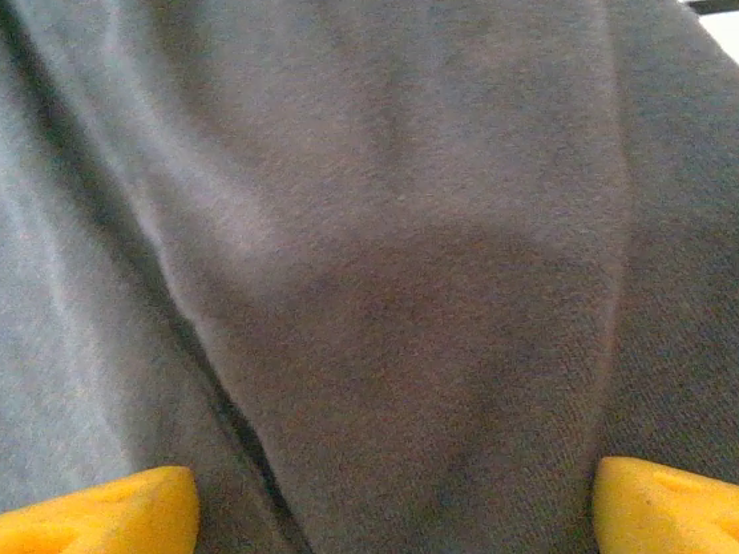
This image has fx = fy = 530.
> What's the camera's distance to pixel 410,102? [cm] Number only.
11.0
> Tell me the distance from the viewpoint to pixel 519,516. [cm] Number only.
9.2
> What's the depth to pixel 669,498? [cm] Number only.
7.1
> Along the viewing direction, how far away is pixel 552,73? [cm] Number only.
10.9
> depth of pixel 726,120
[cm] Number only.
9.9
